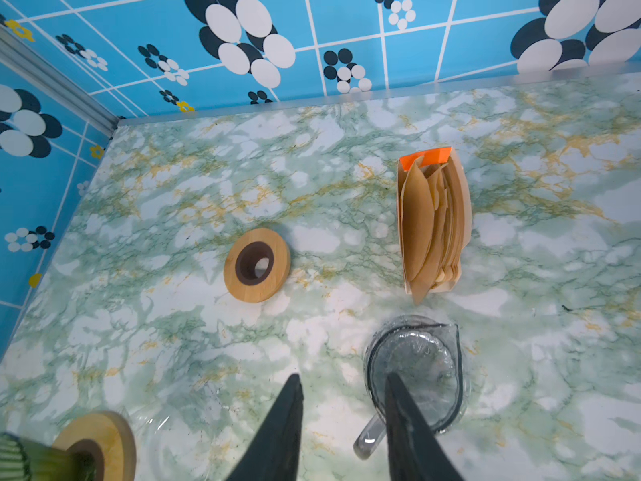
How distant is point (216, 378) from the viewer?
1.241ft

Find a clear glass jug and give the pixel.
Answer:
[423, 354]

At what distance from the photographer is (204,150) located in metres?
0.550

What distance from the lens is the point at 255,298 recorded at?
0.369 metres

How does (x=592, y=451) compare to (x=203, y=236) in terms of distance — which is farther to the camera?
(x=203, y=236)

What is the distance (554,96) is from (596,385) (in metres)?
0.344

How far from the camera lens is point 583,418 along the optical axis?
23.5 cm

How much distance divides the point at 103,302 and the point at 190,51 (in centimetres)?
44.5

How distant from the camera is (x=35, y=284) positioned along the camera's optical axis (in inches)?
24.95

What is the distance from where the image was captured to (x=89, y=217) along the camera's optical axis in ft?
1.951

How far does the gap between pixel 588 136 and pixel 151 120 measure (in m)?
0.847

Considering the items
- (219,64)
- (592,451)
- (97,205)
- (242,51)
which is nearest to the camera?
(592,451)

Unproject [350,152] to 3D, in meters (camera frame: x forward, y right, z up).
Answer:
(0.428, 0.052, 0.134)

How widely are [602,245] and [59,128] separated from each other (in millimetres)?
1004

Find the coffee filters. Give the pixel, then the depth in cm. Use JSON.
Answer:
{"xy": [431, 224], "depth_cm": 25.9}

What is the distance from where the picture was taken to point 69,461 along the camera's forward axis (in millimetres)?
252

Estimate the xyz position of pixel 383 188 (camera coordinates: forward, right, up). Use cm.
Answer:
(38.7, 9.5, 7.2)

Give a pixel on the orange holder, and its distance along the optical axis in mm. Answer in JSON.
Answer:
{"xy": [429, 156], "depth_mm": 257}

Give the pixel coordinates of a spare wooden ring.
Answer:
[257,264]

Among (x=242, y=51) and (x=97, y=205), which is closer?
(x=242, y=51)

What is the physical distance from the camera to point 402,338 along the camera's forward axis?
0.229m
